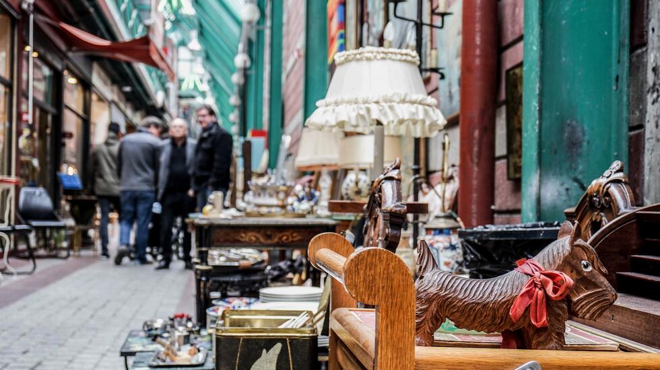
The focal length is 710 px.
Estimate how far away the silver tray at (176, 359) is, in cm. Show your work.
Opposite edges: (151, 358), (207, 356)
Real span ≈ 19.5 cm
Apparent span = √((207 - 151)² + (358 - 356)²) = 56 px
Depth = focal length · real span / apparent span = 710 · 19.5 / 56 = 247.2 cm
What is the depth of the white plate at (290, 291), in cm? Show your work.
Opposite edges: (259, 290), (322, 290)
Real span ≈ 22.3 cm
Apparent span = 322 - 259 = 63 px
Depth = focal length · real span / apparent span = 710 · 22.3 / 63 = 251.3 cm
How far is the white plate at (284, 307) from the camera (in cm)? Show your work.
Opposite edges: (252, 304), (318, 307)
Real span ≈ 20.3 cm
Apparent span = √((318 - 252)² + (307 - 304)²) = 66 px
Depth = focal length · real span / apparent span = 710 · 20.3 / 66 = 218.4 cm
